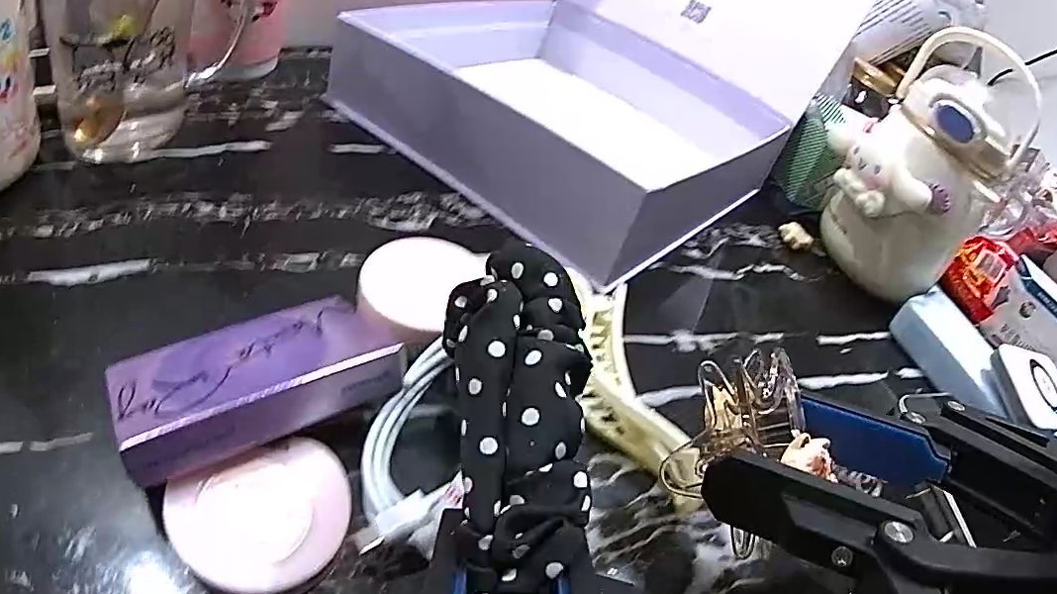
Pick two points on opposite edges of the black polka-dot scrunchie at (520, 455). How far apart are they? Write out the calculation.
Physical span ≈ 2.2 cm
Edges: (467, 490), (588, 485)
Span in the image = √((588 - 467)² + (490 - 485)²) = 121 px
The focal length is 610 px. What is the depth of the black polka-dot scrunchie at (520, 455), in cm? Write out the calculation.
Distance from the camera = focal length × physical span / span in the image = 610 × 2.2 / 121 = 11.1 cm
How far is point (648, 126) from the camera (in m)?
0.43
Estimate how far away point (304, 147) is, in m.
0.30
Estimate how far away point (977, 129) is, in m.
0.25
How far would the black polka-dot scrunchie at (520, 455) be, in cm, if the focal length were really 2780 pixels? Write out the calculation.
Distance from the camera = focal length × physical span / span in the image = 2780 × 2.2 / 121 = 50.5 cm
